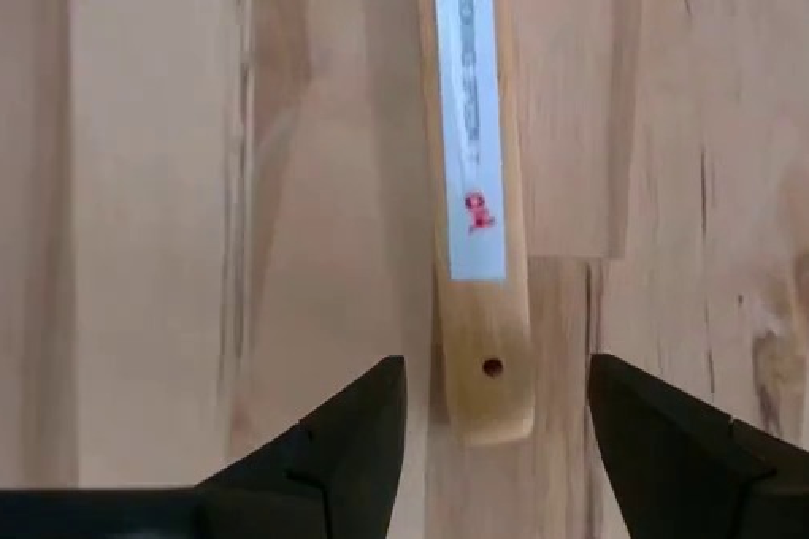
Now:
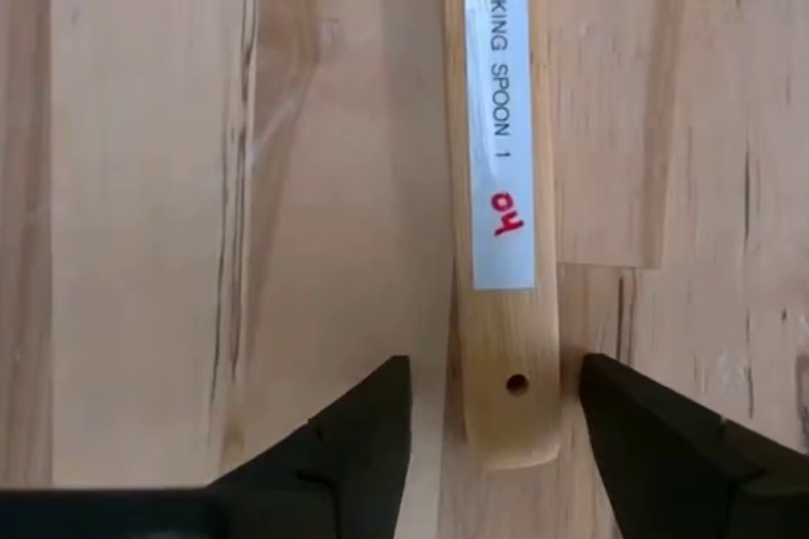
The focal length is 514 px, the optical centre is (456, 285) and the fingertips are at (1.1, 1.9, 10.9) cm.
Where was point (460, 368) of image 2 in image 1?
[442, 355]
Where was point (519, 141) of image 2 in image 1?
[488, 146]
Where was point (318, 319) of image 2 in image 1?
[316, 316]
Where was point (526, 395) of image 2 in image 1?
[501, 376]
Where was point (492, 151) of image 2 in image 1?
[465, 155]
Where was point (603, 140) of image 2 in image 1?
[568, 141]
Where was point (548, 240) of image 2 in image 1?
[518, 235]
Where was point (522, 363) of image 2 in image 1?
[497, 348]
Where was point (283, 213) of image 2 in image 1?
[280, 217]
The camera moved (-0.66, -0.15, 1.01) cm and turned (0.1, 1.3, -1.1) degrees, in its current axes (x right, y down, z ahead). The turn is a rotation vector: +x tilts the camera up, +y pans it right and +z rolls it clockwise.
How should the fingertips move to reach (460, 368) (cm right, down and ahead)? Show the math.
In image 1: (442, 355)
Lens distortion: small
Corrected for the turn = (442, 355) rotated by (-0.1, -1.3, 1.1) degrees = (429, 356)
Parallax in x = 429 - 460 = -31 px
Pixels from centre = 429 - 456 = -27 px
Depth = (focal length * move right - pixels from centre * move ahead) / parallax = (514 * (-0.66) - (-27) * 1.01) / (-31) = (-339.24 - (-27.27)) / (-31) = -311.97 / (-31) = 10.1 cm
Right of the camera = (x - centre x) * depth / focal length = (460 - 456) * 10.1 / 514 = 0.1 cm
Down from the camera = (y - centre y) * depth / focal length = (368 - 285) * 10.1 / 514 = 1.6 cm
Offset = (right, down, depth) - fingertips = (0.1, 1.6, 10.1) - (1.1, 1.9, 10.9) = (-1.0, -0.3, -0.8) cm
Is that point where the fingertips would close? yes
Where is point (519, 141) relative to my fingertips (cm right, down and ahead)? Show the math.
In image 1: (488, 146)
Lens distortion: small
Corrected for the turn = (488, 146) rotated by (-0.1, -1.3, 1.1) degrees = (479, 148)
Parallax in x = 479 - 519 = -40 px
Pixels from centre = 479 - 456 = 23 px
Depth = (focal length * move right - pixels from centre * move ahead) / parallax = (514 * (-0.66) - 23 * 1.01) / (-40) = (-339.24 - 23.23) / (-40) = -362.47 / (-40) = 9.1 cm
Right of the camera = (x - centre x) * depth / focal length = (519 - 456) * 9.1 / 514 = 1.1 cm
Down from the camera = (y - centre y) * depth / focal length = (141 - 285) * 9.1 / 514 = -2.5 cm
Offset = (right, down, depth) - fingertips = (1.1, -2.5, 9.1) - (1.1, 1.9, 10.9) = (0.0, -4.4, -1.8) cm
Is that point where the fingertips would close? no
